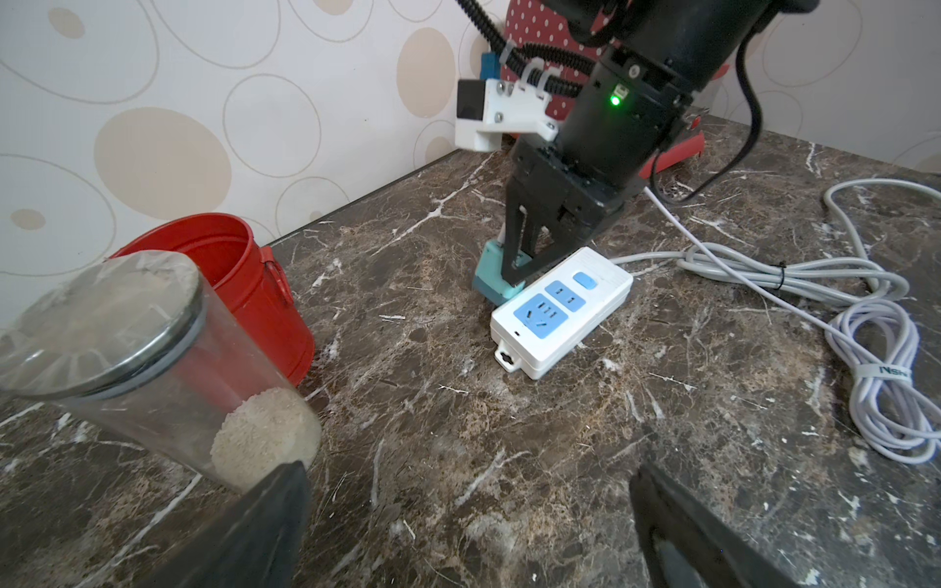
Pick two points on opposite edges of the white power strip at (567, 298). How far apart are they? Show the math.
Actual size ≈ 13.1 cm
Opposite edges: (497, 361), (609, 261)
Size in pixels = sqrt((609 - 497)^2 + (361 - 261)^2) = 150 px
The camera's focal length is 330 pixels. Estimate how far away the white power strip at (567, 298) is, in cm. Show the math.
Distance = focal length * actual size / size in pixels = 330 * 13.1 / 150 = 28.8 cm
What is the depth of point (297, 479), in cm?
9.1
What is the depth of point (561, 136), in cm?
20.8
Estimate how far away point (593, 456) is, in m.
0.23
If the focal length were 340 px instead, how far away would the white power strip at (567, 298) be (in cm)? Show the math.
Distance = focal length * actual size / size in pixels = 340 * 13.1 / 150 = 29.7 cm
